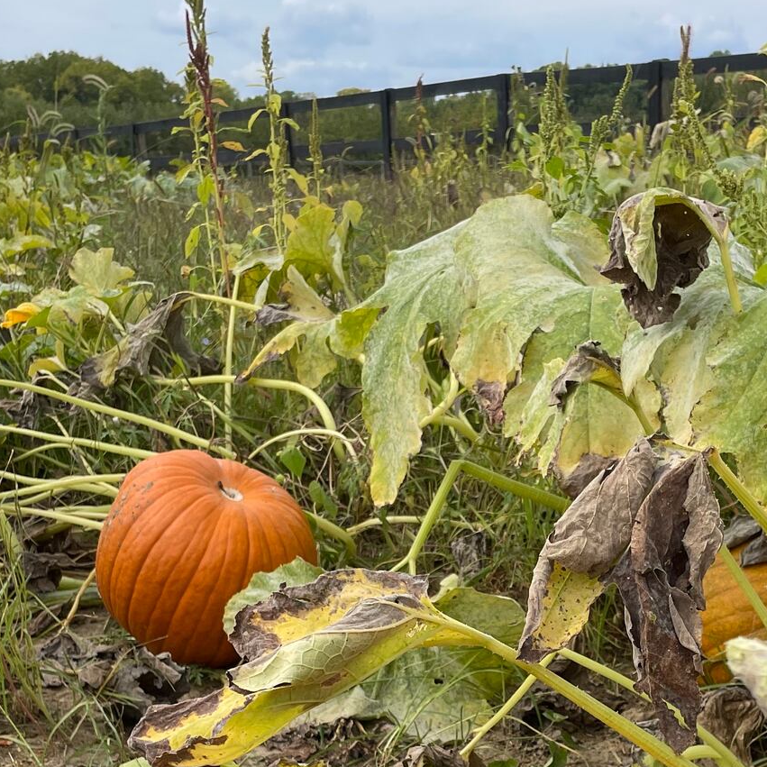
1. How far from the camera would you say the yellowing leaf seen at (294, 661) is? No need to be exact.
1152 millimeters
